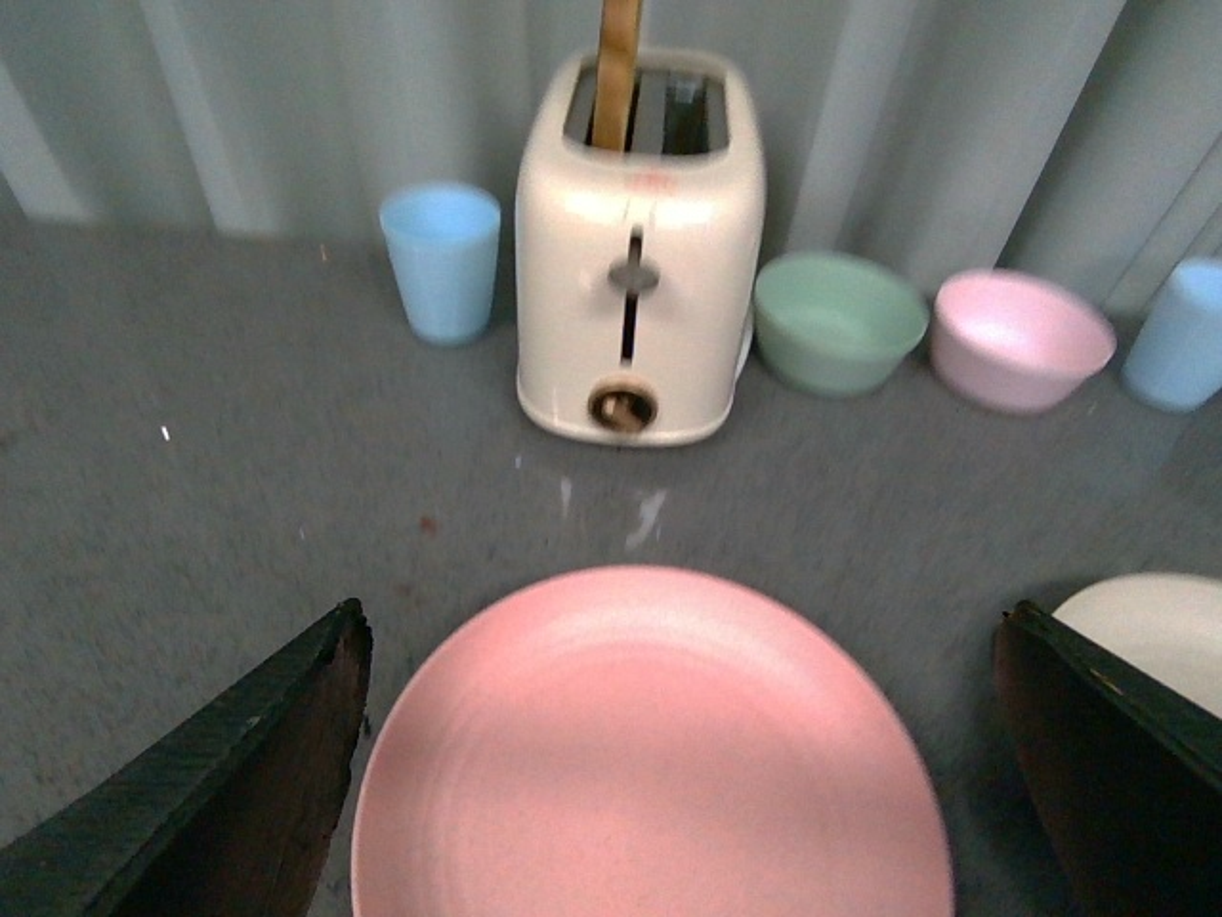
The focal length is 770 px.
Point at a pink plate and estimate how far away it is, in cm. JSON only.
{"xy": [634, 740], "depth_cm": 34.6}
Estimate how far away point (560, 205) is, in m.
0.371
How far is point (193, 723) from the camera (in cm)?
7.4
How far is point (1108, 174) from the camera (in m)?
0.552
